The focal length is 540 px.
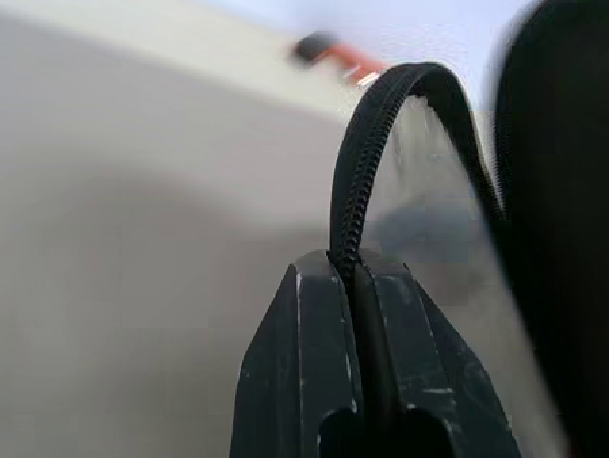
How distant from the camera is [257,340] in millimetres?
71

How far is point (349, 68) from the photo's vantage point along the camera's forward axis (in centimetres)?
58.8

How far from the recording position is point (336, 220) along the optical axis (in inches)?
3.53

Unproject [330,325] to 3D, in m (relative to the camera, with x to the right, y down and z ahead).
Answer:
(0.003, 0.012, 0.069)

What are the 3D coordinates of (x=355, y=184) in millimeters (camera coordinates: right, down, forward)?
(9, -8, 92)

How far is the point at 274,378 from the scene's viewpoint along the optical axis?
6.3cm

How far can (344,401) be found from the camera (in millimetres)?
60

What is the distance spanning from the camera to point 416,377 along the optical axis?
6.4 cm

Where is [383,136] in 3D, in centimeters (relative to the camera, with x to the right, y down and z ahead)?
(1.5, -1.7, 9.8)

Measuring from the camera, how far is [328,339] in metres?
0.07

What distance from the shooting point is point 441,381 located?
64mm

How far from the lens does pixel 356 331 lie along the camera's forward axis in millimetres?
74
